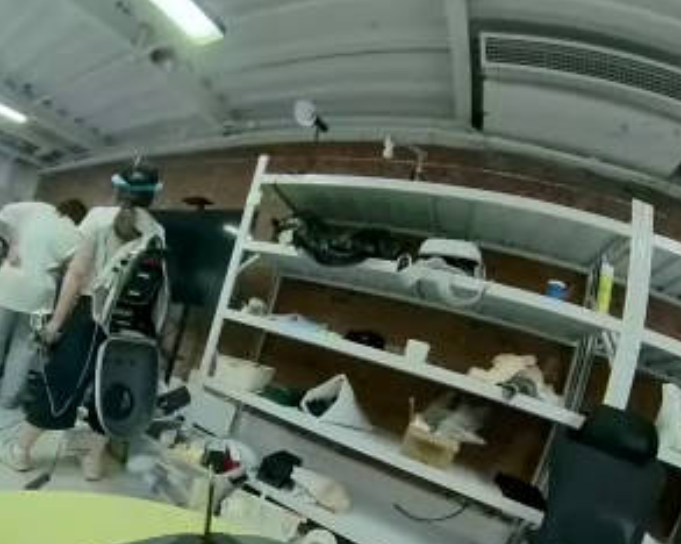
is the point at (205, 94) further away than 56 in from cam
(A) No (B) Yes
B
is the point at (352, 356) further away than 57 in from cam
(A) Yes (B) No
A
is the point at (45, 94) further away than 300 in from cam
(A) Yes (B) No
B
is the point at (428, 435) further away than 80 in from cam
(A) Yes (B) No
B
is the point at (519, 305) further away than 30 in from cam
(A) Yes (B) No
A
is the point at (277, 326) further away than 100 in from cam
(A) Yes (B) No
B
